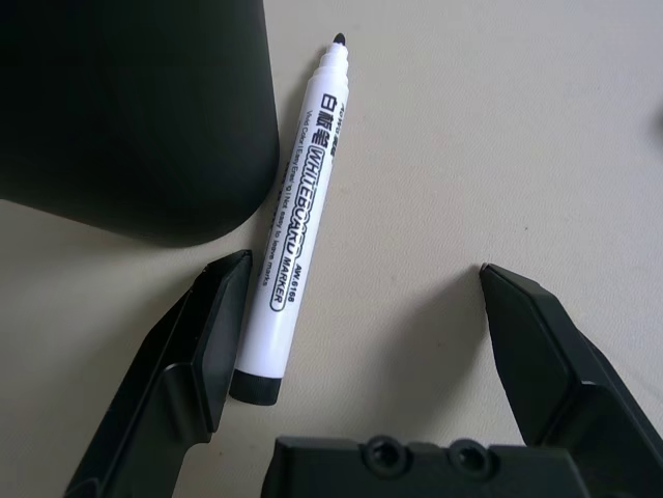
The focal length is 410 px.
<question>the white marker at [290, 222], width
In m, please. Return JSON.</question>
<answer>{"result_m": 0.014}</answer>
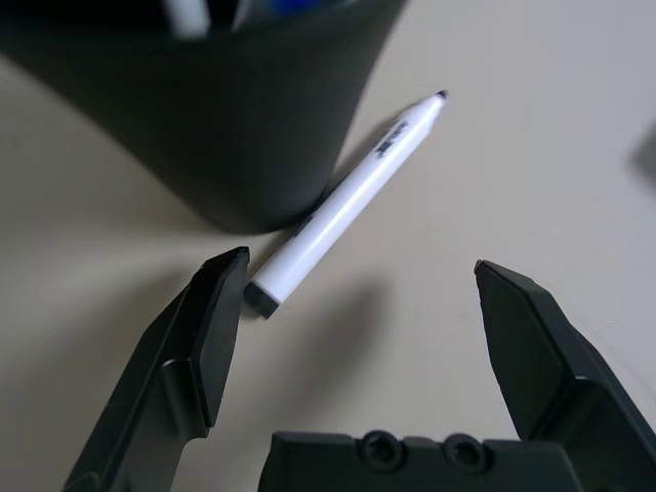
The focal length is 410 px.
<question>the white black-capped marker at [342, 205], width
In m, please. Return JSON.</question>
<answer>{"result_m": 0.014}</answer>
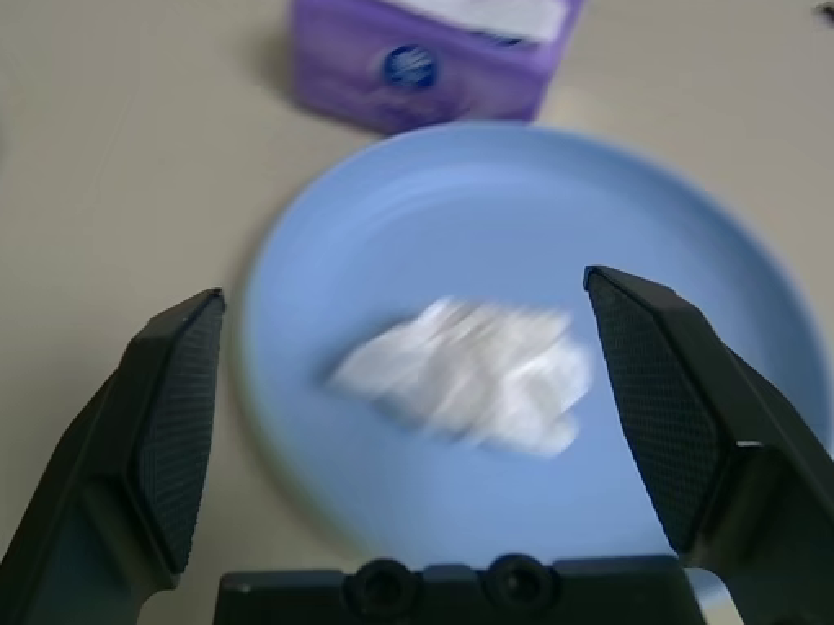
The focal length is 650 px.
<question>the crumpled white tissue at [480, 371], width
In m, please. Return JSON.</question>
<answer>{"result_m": 0.046}</answer>
